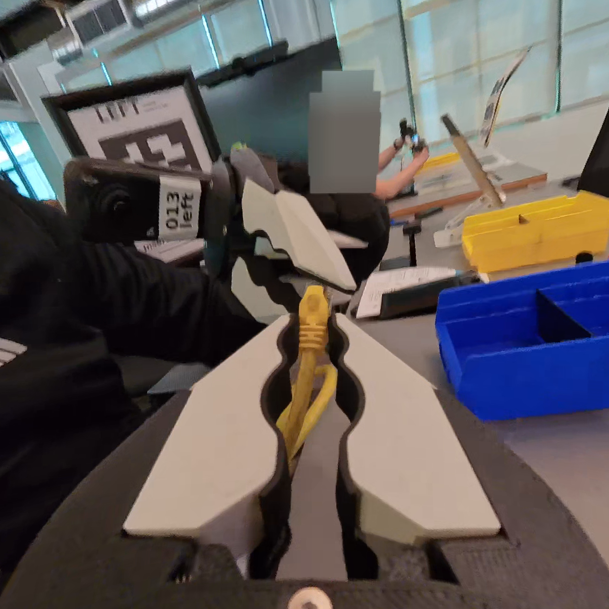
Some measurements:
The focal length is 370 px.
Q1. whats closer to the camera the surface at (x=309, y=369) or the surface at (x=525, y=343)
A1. the surface at (x=309, y=369)

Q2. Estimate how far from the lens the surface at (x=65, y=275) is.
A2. 0.39 meters

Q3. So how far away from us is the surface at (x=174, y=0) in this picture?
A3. 4.27 meters

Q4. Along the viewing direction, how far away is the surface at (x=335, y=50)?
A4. 3.46 meters

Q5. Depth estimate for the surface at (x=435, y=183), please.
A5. 2.09 meters

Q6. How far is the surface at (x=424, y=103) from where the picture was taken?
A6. 4.77 meters

